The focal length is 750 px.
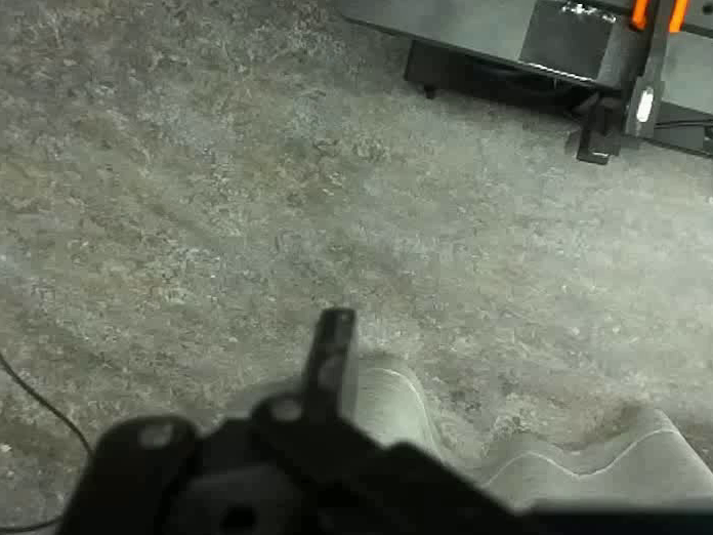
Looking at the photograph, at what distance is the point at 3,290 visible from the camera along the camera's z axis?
144.5 centimetres

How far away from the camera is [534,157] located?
1.29 meters

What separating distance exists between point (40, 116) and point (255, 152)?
1.331ft

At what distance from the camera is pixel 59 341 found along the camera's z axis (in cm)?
143.7

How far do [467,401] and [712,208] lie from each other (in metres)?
0.55

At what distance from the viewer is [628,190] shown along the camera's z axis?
1.28m

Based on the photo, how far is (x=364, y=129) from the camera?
1332 mm

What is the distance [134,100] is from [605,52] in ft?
3.57

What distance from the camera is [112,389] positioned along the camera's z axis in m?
1.43

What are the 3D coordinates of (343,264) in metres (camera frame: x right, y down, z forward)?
(-0.022, -0.005, 1.357)

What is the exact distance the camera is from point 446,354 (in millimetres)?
1344

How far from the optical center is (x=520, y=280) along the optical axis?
1315 millimetres

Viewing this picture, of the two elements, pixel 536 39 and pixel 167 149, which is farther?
pixel 167 149

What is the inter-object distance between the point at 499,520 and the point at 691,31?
0.46 metres

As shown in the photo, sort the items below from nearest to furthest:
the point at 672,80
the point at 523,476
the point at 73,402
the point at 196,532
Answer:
the point at 196,532, the point at 672,80, the point at 523,476, the point at 73,402

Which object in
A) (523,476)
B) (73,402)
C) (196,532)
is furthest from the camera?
(73,402)

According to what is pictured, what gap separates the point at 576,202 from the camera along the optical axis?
4.233 ft

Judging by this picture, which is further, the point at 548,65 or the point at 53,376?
the point at 53,376

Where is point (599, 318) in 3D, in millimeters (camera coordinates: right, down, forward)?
(429, 89, 1302)

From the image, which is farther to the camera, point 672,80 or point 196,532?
point 672,80

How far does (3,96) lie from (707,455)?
142.4 cm

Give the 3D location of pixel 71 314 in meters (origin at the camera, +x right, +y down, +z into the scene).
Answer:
(-0.522, 0.084, 1.431)

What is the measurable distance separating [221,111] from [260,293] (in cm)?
33.7
